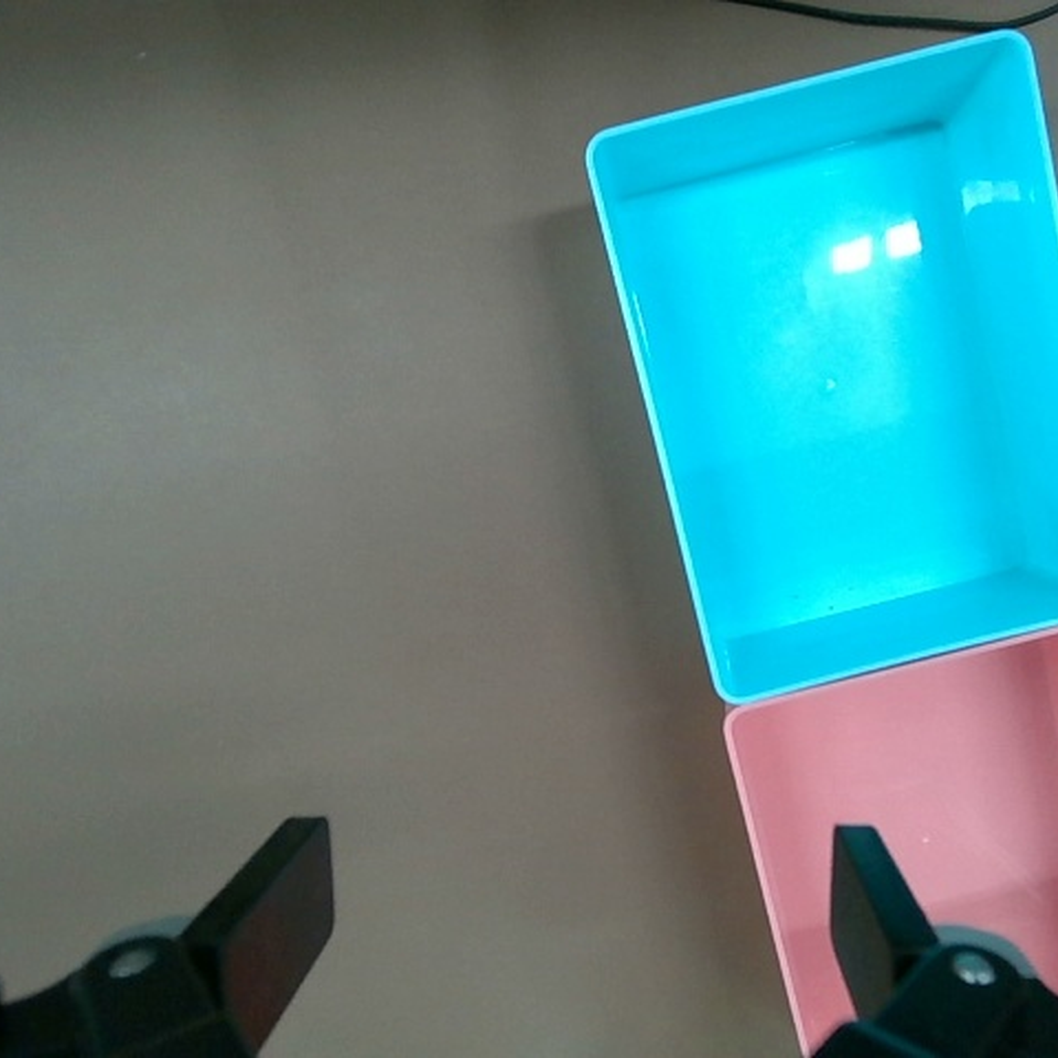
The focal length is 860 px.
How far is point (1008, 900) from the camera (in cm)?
61.2
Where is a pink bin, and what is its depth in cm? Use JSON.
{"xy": [999, 761], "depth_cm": 59.8}
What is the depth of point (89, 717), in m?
0.578
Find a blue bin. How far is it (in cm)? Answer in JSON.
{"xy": [838, 243], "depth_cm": 55.4}
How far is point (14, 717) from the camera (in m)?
0.577
